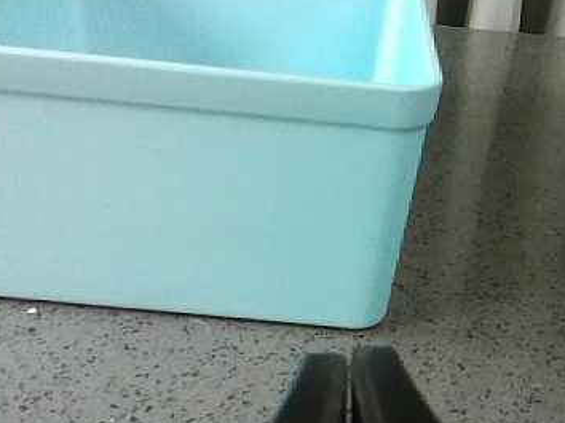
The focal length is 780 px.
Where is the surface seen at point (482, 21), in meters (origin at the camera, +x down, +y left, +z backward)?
(-0.186, -0.196, -0.750)

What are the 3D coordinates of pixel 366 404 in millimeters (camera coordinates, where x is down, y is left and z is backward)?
(24, -10, -96)

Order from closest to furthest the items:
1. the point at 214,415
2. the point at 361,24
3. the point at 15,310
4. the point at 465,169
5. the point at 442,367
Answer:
the point at 214,415, the point at 442,367, the point at 15,310, the point at 465,169, the point at 361,24

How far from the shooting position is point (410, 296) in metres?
0.332

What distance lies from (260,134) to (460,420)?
0.119 metres

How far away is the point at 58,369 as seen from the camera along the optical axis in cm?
28.5

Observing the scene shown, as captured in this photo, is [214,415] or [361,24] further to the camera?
[361,24]

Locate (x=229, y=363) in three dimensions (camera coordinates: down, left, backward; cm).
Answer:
(5.5, 1.9, -28.8)

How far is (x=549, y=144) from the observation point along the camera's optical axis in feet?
1.608

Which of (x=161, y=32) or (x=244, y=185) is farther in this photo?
(x=161, y=32)

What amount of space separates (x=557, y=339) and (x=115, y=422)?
17.0cm

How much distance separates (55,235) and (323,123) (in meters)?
0.110

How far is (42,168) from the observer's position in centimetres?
28.1

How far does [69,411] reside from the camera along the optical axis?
26.7 cm

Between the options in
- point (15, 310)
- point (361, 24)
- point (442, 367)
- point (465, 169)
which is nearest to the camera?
point (442, 367)

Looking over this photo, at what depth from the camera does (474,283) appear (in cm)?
34.2

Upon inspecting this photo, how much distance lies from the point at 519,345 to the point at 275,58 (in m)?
0.323

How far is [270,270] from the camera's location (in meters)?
0.292

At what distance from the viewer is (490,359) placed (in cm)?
29.5

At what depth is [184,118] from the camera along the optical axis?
263 mm

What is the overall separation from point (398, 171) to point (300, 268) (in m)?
0.055

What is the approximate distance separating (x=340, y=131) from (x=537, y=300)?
133mm

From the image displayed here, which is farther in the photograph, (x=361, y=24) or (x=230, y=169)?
(x=361, y=24)
